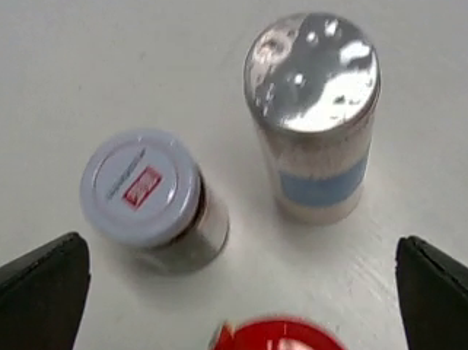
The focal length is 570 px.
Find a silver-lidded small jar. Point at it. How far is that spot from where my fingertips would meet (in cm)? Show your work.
Where the fingertips would meet: pixel (241, 248), depth: about 14.9 cm
Silver-lidded small jar: pixel (312, 82), depth: about 24.0 cm
Forward = object depth - fingertip depth = 24.0 - 14.9 = 9.1 cm
Right of the fingertips: about 2.6 cm
Down from the fingertips: about -6.0 cm
Straight-line distance = sqrt(forward^2 + right^2 + down^2) = sqrt(9.1^2 + 2.6^2 + (-6.0)^2) = 11.2 cm
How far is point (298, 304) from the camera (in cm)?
35.6
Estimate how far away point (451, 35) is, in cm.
40.4
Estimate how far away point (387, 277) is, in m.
0.356
